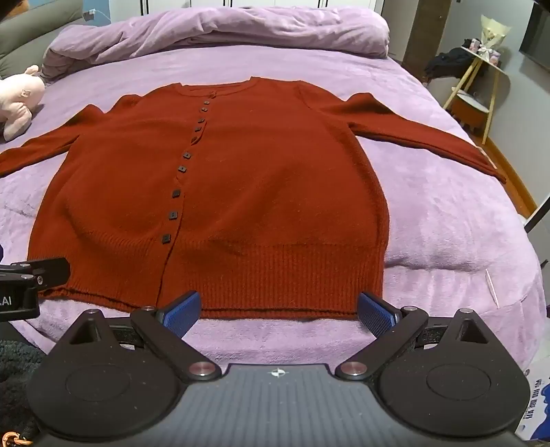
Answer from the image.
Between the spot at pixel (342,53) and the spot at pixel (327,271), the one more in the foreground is the spot at pixel (327,271).
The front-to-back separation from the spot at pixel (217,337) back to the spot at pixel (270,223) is 2.2 in.
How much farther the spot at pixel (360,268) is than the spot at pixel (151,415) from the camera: 8.1 in.
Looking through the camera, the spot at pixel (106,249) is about 9.0 in away.
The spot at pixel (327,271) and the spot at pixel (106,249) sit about 9.1 in from each other.
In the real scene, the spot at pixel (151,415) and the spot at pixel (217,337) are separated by 7.2 in, point to point.
